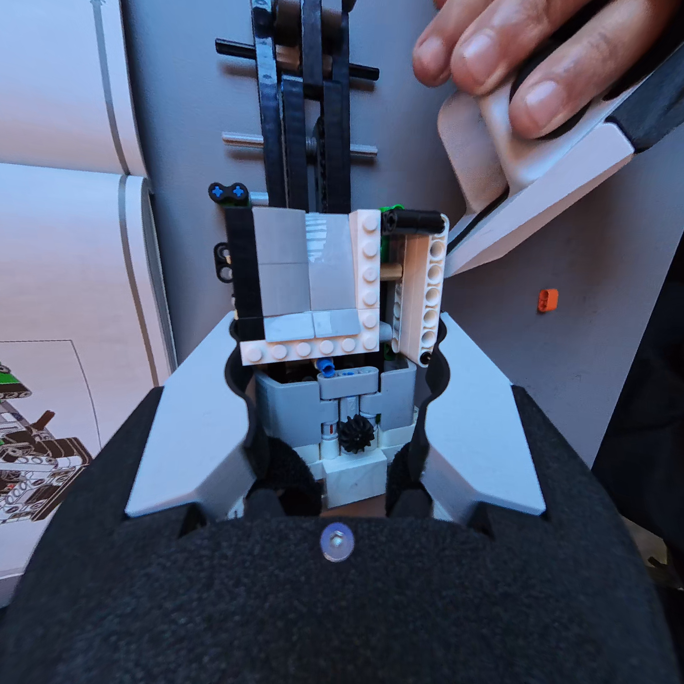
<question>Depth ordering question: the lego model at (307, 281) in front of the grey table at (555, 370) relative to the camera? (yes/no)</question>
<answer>Yes</answer>
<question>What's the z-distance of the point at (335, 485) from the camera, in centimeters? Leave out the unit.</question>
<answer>11.6</answer>
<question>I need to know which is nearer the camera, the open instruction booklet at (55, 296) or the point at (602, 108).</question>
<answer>point at (602, 108)</answer>
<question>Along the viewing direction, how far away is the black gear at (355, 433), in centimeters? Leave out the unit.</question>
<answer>11.4</answer>
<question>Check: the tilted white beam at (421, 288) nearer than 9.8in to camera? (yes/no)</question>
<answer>Yes</answer>
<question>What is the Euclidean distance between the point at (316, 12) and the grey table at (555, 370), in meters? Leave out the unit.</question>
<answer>0.251</answer>
